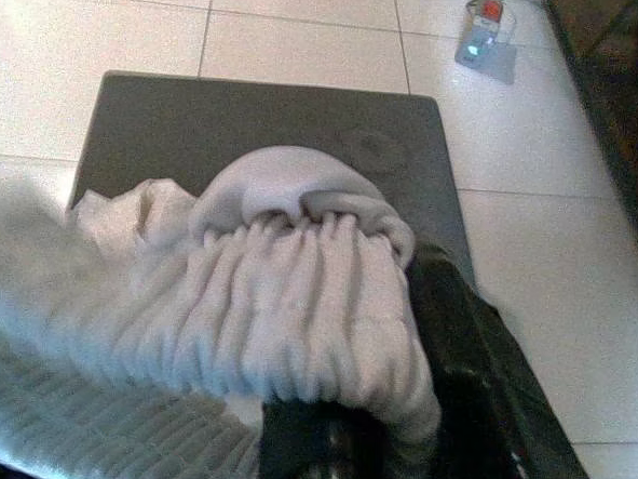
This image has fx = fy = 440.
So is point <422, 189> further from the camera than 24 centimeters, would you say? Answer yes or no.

Yes.

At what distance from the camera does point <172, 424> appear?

Depth: 10.7 centimeters.

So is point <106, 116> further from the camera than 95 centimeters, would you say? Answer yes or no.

No.

